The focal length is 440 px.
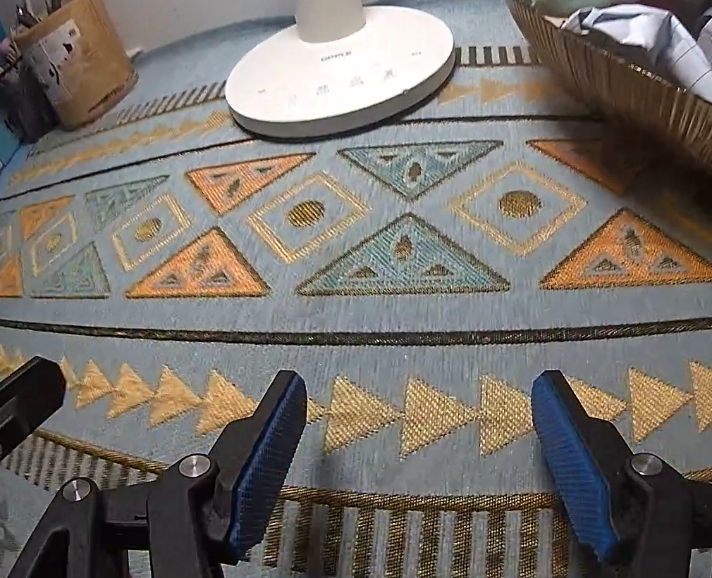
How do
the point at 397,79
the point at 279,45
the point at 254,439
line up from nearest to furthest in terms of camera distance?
the point at 254,439 < the point at 397,79 < the point at 279,45

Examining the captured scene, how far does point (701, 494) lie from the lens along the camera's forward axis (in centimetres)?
6.0

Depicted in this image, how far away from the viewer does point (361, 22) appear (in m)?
0.270

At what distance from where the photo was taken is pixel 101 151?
0.305 meters

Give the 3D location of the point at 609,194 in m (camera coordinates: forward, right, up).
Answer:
(0.173, 0.116, 0.043)

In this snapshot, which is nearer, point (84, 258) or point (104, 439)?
point (104, 439)

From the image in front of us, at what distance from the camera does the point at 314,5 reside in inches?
9.78

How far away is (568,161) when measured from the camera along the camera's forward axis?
0.189m

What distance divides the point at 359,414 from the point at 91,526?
102mm

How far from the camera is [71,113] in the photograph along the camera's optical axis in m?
0.331

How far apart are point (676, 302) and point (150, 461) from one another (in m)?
0.223

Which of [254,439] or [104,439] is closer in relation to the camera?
[254,439]

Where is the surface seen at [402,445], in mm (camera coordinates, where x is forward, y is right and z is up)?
(140, 15, -53)

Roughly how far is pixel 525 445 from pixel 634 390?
4.5cm

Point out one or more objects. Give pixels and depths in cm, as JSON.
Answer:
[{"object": "ribbed brown oval bowl", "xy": [677, 111], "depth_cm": 11.0}]

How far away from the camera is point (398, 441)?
0.464ft

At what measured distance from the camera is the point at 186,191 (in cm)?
24.0
